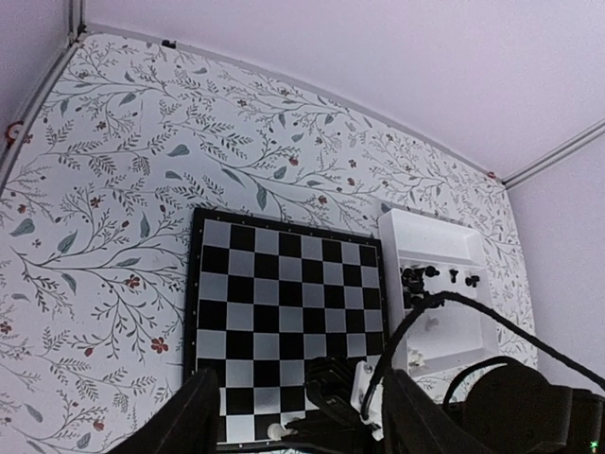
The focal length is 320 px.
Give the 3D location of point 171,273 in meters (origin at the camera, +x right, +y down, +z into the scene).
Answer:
(-0.146, 0.058, 0.345)

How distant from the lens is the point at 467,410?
14.4 centimetres

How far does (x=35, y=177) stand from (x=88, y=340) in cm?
20.7

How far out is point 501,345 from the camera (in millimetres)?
573

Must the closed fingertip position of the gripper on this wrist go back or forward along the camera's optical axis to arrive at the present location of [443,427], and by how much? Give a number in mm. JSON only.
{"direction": "back", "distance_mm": 34}

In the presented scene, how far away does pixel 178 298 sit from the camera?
0.337 metres

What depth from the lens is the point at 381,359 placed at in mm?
187

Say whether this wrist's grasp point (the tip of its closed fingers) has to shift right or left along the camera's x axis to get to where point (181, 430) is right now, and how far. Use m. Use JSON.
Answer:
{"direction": "left", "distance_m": 0.030}

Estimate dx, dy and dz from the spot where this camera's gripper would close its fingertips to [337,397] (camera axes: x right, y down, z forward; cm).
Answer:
(2.3, 5.7, 8.6)

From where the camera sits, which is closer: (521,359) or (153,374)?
(153,374)

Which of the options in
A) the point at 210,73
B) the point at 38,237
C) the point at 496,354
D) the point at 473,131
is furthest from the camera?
the point at 473,131

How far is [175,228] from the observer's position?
36.6cm

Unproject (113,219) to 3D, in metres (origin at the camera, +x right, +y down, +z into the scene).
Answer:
(-0.217, -0.003, 0.333)

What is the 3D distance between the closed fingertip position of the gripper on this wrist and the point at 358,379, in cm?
11.5

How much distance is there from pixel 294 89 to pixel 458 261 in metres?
0.455

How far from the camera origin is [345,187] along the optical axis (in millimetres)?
517

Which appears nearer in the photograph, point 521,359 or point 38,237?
point 38,237

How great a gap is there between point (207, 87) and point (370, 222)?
339 millimetres

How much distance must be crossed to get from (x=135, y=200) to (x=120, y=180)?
34 mm

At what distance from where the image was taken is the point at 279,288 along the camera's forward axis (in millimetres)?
381

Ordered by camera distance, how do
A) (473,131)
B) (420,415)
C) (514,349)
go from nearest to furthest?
(420,415) < (514,349) < (473,131)

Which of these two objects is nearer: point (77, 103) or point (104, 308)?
point (104, 308)

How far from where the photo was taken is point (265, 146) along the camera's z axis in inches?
18.62

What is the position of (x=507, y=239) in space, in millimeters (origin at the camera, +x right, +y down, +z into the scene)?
(550, 46, 737)

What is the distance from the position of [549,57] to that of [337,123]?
48.3cm

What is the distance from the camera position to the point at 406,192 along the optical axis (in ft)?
1.931

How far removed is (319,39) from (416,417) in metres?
0.567
